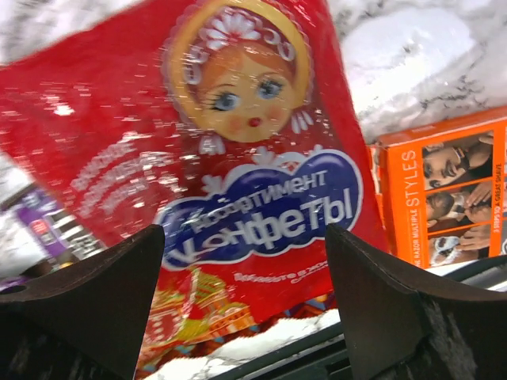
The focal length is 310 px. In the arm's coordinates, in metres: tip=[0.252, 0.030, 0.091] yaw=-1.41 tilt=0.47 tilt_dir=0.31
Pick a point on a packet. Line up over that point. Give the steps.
Packet: at (196, 118)
Where the gripper would land: (246, 216)
Gap right in the image ≈ -0.023 m
Gap up in the image ≈ 0.051 m
Image right, in the arm's axes = (cos(yaw), sin(yaw)) = (cos(-1.41), sin(-1.41)) = (0.160, -0.987)
Image up, in the arm's axes = (-sin(yaw), cos(yaw)) = (0.987, 0.160)
Move = gap right × image right + gap up × image up = -0.023 × (0.160, -0.987) + 0.051 × (0.987, 0.160) = (0.047, 0.031) m
Goal = tip + move = (0.252, 0.030) + (0.047, 0.031) = (0.299, 0.061) m
Distance to move = √(0.047² + 0.031²) = 0.056 m
Lined up already (within 0.02 m)? 0.056 ≥ 0.02, so no
